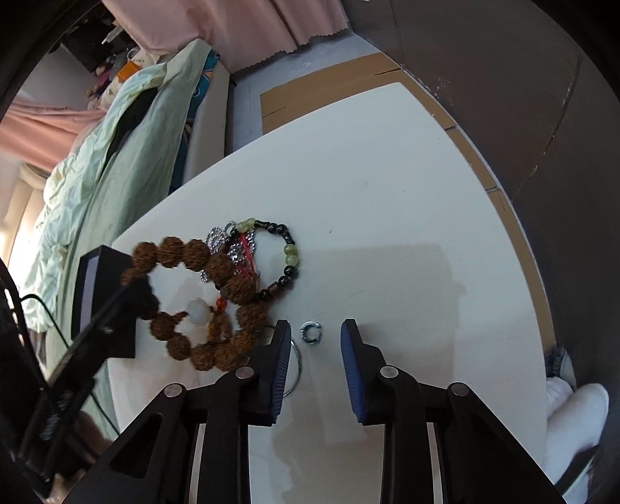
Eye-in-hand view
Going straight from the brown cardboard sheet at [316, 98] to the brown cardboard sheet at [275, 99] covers 23 cm.
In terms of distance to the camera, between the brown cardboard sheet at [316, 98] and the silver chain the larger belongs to the brown cardboard sheet.
